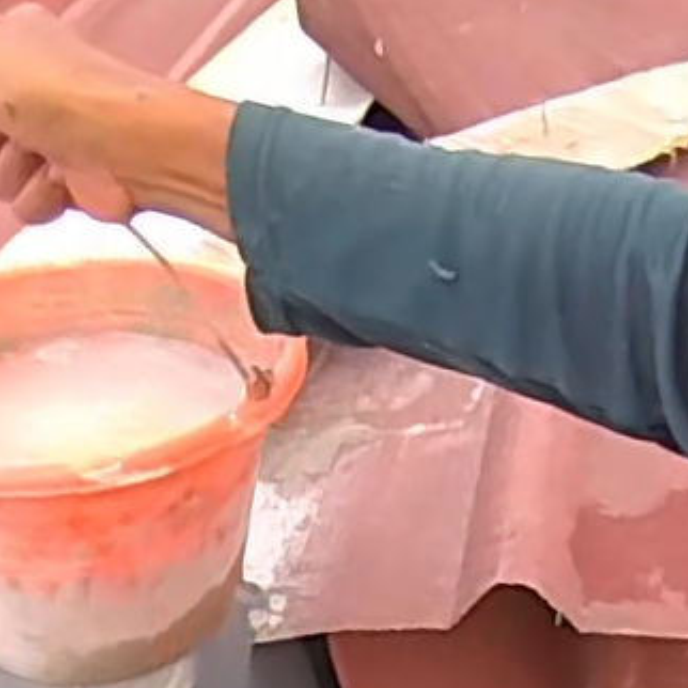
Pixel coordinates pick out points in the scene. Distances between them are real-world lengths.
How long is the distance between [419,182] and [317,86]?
3.121 feet

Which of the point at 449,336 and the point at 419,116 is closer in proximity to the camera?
the point at 449,336

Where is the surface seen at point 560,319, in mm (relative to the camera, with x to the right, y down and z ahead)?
(78, -9, 477)

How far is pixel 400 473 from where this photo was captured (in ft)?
3.001

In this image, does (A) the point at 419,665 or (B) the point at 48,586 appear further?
(A) the point at 419,665

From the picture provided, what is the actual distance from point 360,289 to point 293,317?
5.2cm

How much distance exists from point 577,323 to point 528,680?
0.593 m

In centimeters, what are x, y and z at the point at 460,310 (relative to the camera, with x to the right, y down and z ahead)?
(4.3, -1.2, 49.3)

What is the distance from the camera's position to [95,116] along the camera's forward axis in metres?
0.519

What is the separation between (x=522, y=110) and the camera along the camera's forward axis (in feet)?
3.890

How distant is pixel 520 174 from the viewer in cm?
47.7

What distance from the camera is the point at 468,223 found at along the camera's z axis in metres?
0.480

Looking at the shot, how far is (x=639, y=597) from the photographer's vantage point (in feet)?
2.546

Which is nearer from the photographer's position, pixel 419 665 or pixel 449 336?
pixel 449 336

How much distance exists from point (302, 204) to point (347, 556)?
15.12 inches

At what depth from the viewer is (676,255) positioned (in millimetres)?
447

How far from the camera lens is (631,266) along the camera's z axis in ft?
1.510

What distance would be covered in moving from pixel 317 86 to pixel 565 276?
0.981 m

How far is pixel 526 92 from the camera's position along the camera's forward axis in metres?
1.207

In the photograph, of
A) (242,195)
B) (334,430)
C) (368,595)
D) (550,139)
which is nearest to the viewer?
(242,195)

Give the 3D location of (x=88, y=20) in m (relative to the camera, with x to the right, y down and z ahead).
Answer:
(-0.398, -0.504, 2.089)

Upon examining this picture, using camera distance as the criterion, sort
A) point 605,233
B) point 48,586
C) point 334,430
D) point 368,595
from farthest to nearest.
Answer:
point 334,430 → point 368,595 → point 48,586 → point 605,233

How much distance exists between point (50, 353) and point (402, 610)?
255mm
